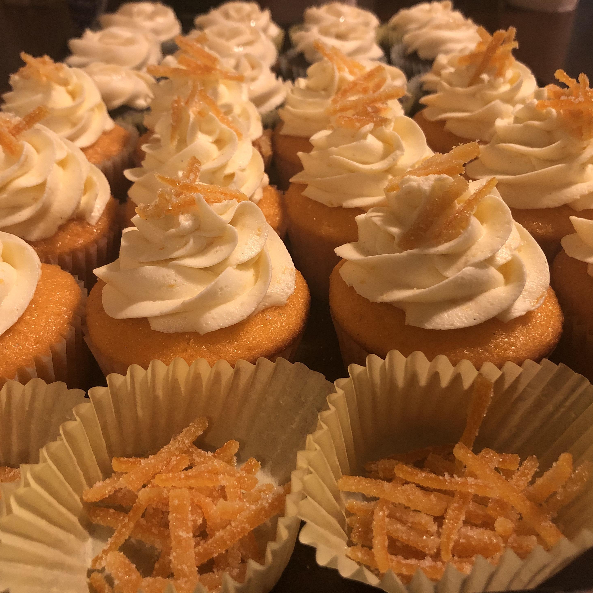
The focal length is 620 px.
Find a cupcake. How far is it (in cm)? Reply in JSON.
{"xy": [444, 275], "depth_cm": 18.1}
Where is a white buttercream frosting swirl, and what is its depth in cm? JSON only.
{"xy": [448, 266], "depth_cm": 18.2}
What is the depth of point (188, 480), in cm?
16.3
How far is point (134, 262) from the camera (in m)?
0.189
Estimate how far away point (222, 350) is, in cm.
18.5
